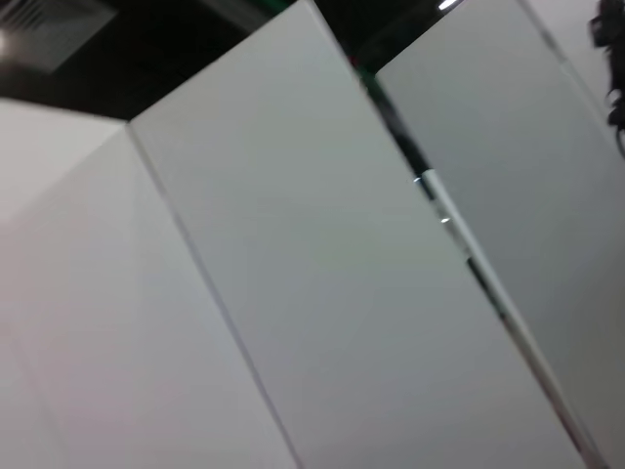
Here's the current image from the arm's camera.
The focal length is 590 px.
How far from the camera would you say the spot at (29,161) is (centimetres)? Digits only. 80.7
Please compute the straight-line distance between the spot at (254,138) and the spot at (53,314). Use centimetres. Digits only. 44.1
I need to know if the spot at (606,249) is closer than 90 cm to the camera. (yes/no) No
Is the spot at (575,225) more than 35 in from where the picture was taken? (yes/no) Yes
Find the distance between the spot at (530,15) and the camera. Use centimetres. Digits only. 140.0
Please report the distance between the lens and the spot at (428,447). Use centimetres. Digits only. 88.9
